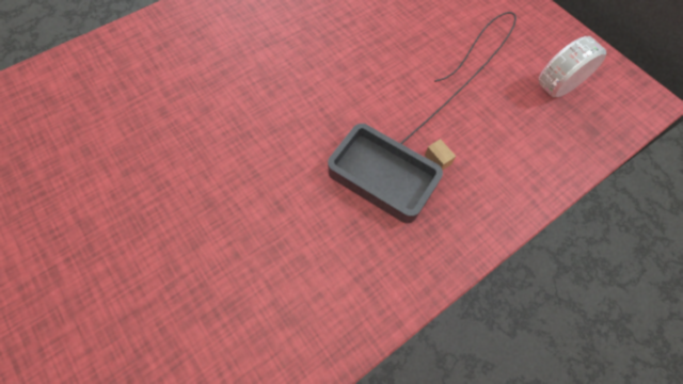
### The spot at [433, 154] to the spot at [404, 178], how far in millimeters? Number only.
50

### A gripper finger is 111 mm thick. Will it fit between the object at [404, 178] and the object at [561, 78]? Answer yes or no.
yes

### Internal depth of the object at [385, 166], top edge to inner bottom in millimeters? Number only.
20

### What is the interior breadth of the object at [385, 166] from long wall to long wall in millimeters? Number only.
68

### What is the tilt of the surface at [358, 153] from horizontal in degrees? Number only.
0

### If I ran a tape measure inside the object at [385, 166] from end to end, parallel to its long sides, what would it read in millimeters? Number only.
118

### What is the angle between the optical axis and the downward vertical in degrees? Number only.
25

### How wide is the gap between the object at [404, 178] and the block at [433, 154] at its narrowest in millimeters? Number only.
8

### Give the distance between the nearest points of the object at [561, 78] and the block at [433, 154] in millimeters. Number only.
178

